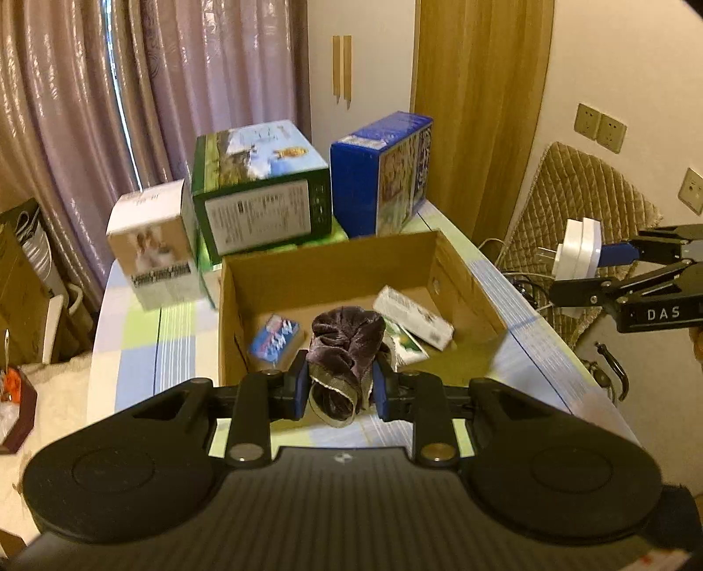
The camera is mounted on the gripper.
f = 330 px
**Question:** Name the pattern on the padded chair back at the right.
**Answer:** A quilted diamond pattern

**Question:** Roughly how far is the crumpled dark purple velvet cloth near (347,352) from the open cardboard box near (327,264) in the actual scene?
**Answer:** approx. 35.7 centimetres

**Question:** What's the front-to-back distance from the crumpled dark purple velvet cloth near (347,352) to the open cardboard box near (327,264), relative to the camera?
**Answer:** approx. 35.2 centimetres

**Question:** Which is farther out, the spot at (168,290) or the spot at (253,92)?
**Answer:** the spot at (253,92)

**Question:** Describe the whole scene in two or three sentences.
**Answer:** A gripper in the foreground holds a bunched-up dark fabric item over an open box on a table, with a few small packages inside the box. Several printed cartons stand behind it, and there are shiny curtains and a cabinet in the background. At the right, another gripper arm holds a white object near a padded chair.

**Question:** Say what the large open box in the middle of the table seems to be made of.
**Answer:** It seems to be made of brown cardboard.

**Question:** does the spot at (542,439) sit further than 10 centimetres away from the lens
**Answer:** no

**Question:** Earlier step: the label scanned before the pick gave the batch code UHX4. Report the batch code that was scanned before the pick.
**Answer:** The batch code was UHX4.

